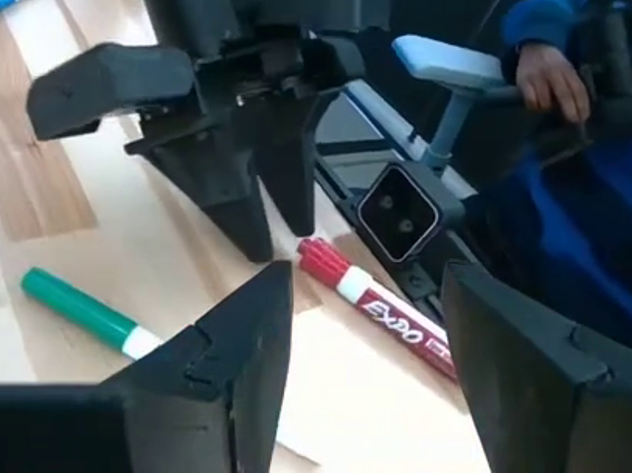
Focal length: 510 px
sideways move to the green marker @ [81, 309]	10 cm left
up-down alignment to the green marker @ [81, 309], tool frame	5 cm down
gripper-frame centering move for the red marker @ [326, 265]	1 cm left / 7 cm down
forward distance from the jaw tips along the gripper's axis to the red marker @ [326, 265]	14 cm
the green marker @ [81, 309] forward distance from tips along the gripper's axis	7 cm
